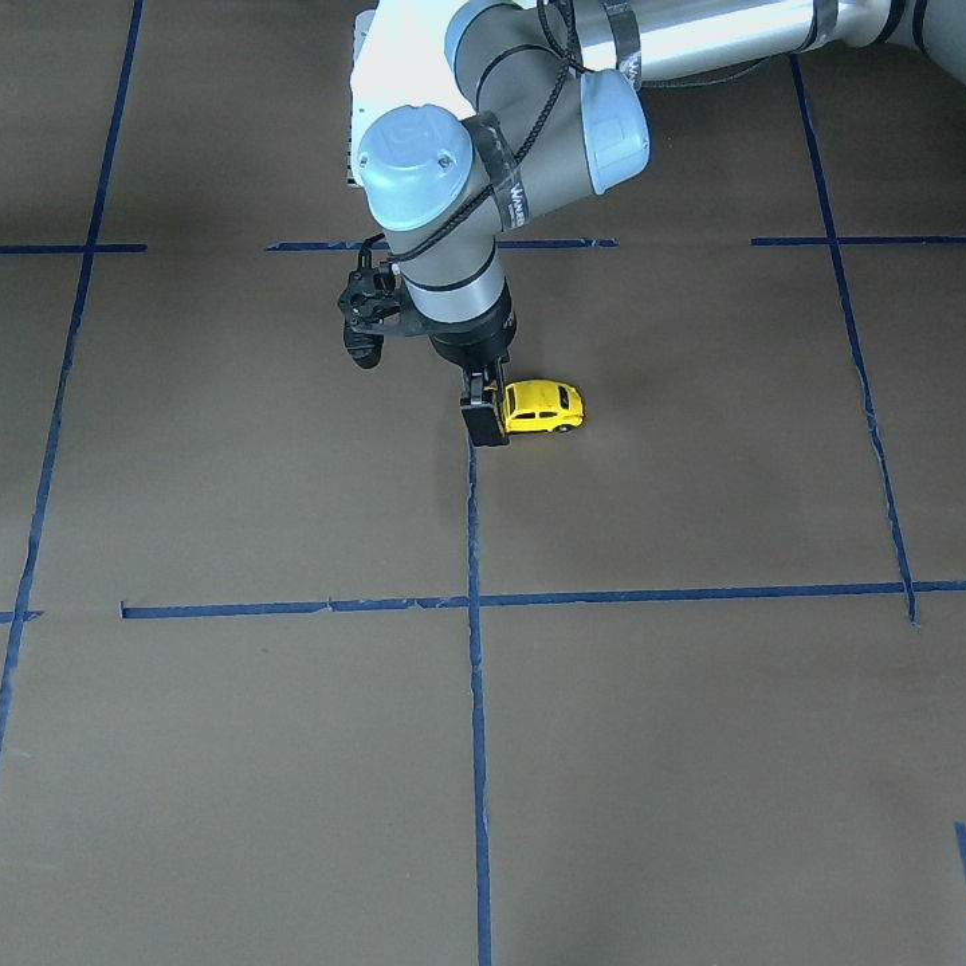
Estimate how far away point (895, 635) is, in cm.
84.2
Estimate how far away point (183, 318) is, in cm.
93.9
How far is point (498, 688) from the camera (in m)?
0.805
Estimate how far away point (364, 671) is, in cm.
80.8
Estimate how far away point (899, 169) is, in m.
1.065
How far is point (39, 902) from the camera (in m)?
0.722
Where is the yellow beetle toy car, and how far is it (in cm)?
(527, 405), 87.3 cm
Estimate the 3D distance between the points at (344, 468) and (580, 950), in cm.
46.5
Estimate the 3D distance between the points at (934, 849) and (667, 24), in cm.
69.2
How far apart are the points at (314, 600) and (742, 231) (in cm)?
60.2
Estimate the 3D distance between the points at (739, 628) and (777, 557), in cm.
7.9
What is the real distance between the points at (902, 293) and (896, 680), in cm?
42.8
